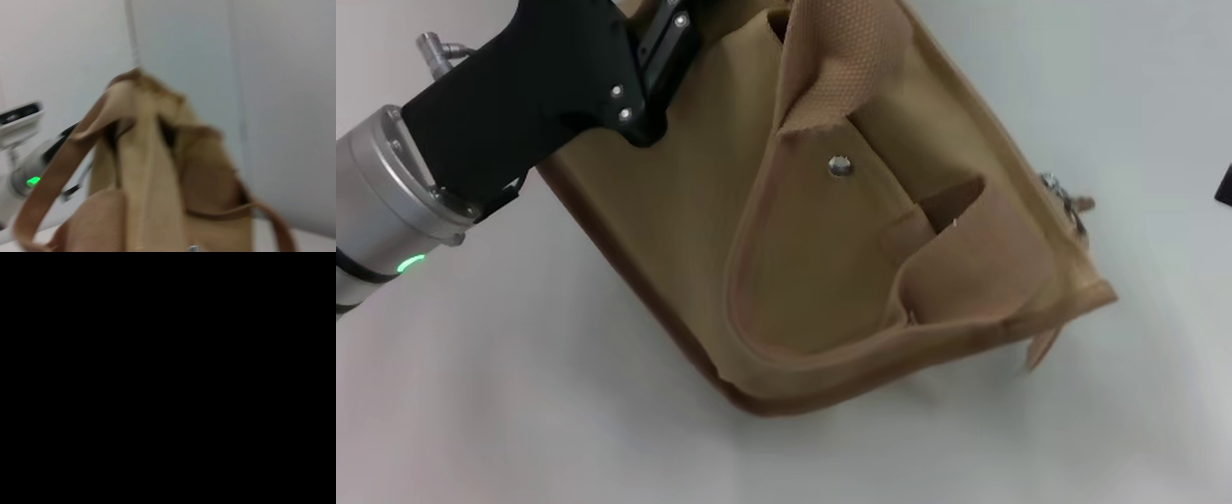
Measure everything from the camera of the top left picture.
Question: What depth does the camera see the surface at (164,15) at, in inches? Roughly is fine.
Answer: 35 in.

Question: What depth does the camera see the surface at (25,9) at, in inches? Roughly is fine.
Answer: 33 in.

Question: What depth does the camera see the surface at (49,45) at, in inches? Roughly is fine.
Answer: 35 in.

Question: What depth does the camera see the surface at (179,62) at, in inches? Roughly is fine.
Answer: 35 in.

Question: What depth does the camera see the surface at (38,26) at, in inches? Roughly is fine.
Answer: 34 in.

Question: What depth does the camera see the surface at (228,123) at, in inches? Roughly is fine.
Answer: 32 in.

